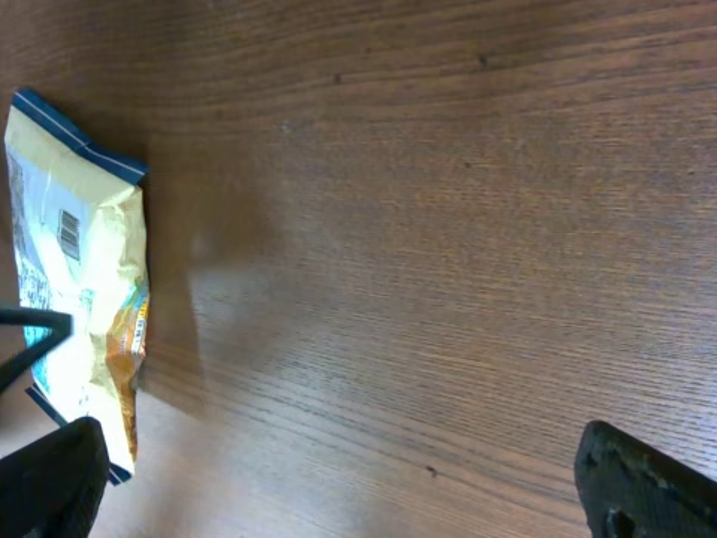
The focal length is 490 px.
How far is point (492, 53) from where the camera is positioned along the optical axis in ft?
0.53

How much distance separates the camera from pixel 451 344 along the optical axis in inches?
8.15

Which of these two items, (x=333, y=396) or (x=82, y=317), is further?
(x=82, y=317)

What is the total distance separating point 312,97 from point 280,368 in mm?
144

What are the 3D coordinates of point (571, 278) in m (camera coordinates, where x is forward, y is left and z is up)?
(0.174, -0.075, -0.003)

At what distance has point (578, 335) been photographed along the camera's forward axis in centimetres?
17.9

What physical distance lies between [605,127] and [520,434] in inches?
4.91

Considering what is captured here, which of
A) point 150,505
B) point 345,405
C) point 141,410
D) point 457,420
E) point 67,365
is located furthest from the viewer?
point 150,505

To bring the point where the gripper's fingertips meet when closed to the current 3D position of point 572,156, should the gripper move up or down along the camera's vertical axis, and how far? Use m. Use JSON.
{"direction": "up", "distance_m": 0.071}

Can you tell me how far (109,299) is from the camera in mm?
279

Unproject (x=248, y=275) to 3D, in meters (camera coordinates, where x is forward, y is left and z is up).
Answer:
(0.253, 0.058, -0.004)

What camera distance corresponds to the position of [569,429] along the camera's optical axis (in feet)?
0.64

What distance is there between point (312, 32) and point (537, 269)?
0.411 feet

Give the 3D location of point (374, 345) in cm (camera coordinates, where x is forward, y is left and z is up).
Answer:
(22.7, -0.7, -3.6)

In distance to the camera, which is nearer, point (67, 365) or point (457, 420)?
point (457, 420)

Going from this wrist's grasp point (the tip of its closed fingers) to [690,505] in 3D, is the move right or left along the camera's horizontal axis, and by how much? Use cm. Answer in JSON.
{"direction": "right", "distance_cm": 4.9}

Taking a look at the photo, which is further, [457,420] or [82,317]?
[82,317]

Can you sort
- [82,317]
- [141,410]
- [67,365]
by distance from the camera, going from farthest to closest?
[141,410] > [67,365] > [82,317]

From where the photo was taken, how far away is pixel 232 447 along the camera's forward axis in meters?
0.32

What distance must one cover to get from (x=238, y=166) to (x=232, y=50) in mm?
52

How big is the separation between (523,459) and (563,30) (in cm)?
16.5

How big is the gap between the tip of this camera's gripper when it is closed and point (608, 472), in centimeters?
4.9

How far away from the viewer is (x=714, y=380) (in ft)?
0.53

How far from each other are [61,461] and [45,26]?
285 millimetres

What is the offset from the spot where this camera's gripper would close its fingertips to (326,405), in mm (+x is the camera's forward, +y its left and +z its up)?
(162, 13, -38)

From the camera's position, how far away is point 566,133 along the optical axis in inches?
6.26

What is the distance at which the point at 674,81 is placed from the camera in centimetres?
14.1
